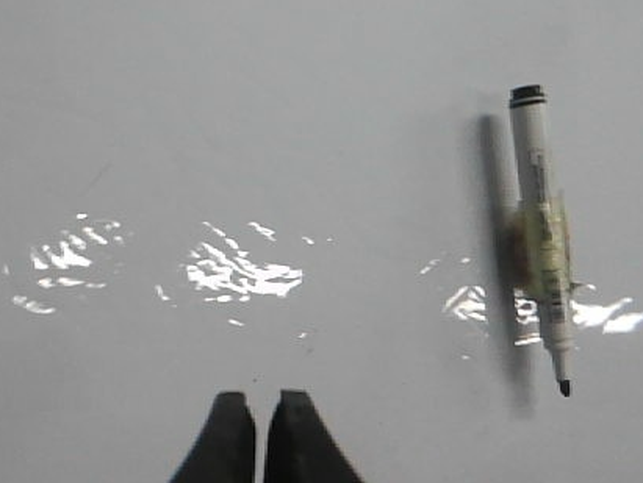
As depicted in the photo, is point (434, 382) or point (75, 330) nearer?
point (75, 330)

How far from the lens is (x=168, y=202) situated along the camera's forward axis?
0.29 meters

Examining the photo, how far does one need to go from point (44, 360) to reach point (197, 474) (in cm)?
20.4

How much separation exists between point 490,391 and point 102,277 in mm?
170

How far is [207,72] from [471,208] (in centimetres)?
12.8

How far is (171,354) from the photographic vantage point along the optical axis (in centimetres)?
28.9

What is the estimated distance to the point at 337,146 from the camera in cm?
31.6

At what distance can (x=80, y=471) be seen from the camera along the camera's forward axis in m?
0.27

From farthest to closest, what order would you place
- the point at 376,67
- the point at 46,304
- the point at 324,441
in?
the point at 376,67
the point at 46,304
the point at 324,441

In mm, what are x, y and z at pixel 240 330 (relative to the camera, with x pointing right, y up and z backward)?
(-32, -35, -299)

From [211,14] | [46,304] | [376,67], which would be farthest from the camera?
[376,67]

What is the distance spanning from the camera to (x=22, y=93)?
271 millimetres

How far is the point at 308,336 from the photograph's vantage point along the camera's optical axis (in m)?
0.31

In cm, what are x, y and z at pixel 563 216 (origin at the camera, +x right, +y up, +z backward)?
(10.5, 1.1, -34.4)

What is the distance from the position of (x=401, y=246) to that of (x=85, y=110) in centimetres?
13.8

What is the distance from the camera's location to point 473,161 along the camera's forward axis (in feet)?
1.12

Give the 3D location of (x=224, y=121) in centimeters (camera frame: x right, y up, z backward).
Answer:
(-3.8, 4.7, -29.8)

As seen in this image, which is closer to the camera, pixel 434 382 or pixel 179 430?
pixel 179 430

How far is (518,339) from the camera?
34.4 cm

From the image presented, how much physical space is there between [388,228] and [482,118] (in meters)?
0.07

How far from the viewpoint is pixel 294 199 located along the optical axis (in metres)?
0.31

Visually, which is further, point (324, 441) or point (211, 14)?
point (211, 14)

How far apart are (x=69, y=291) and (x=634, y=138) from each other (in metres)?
0.27
